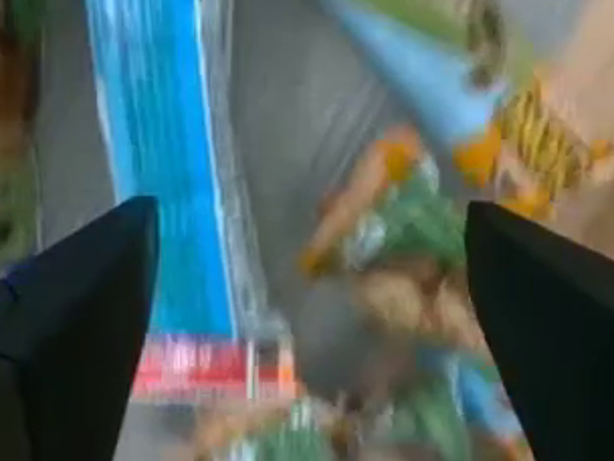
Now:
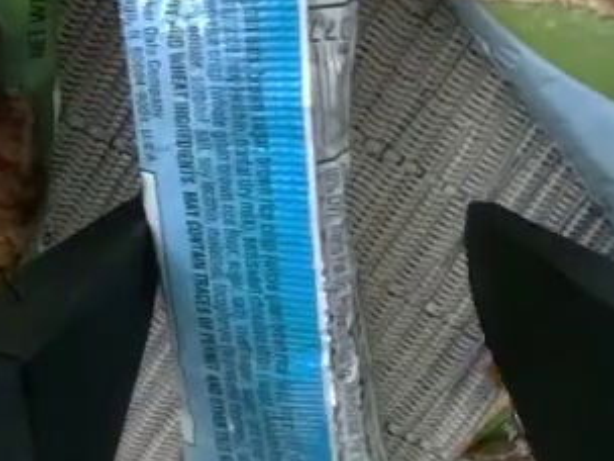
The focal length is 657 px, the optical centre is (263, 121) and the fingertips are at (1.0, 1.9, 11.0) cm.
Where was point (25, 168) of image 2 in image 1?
[25, 89]
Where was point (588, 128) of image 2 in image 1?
[387, 50]
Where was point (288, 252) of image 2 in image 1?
[190, 126]
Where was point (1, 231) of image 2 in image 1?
[10, 125]
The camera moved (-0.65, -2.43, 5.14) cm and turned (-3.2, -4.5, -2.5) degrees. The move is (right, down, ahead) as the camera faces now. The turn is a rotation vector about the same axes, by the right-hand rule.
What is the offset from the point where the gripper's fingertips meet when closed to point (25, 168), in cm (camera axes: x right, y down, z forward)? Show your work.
In image 1: (25, 89)
Lens distortion: small
Without the rotation = (25, 89) rotated by (3.2, 4.5, 2.5) degrees = (83, 44)
Shift in y = 44 − 168 = -124 px
Pixels from centre = 44 − 121 = -77 px
Depth = (focal length × move down − pixels from centre × move ahead) / shift = (657 × (-2.43) − (-77) × 5.14) / (-124) = (-1596.51 − (-395.78)) / (-124) = -1200.73 / (-124) = 9.7 cm
Right of the camera = (x − centre x) × depth / focal length = (25 − 263) × 9.7 / 657 = -3.5 cm
Down from the camera = (y − centre y) × depth / focal length = (168 − 121) × 9.7 / 657 = 0.7 cm
Offset = (right, down, depth) − fingertips = (-3.5, 0.7, 9.7) − (1.0, 1.9, 11.0) = (-4.5, -1.2, -1.3) cm
Between the fingers? maybe
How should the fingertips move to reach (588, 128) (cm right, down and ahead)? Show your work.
In image 1: (387, 50)
Lens distortion: small
Without the rotation = (387, 50) rotated by (3.2, 4.5, 2.5) degrees = (446, 18)
Shift in x = 446 − 588 = -142 px
Pixels from centre = 446 − 263 = 183 px
Depth = (focal length × move right − pixels from centre × move ahead) / shift = (657 × (-0.65) − 183 × 5.14) / (-142) = (-427.05 − 940.62) / (-142) = -1367.67 / (-142) = 9.6 cm
Right of the camera = (x − centre x) × depth / focal length = (588 − 263) × 9.6 / 657 = 4.7 cm
Down from the camera = (y − centre y) × depth / focal length = (128 − 121) × 9.6 / 657 = 0.1 cm
Offset = (right, down, depth) − fingertips = (4.7, 0.1, 9.6) − (1.0, 1.9, 11.0) = (3.7, -1.8, -1.4) cm
Between the fingers? no
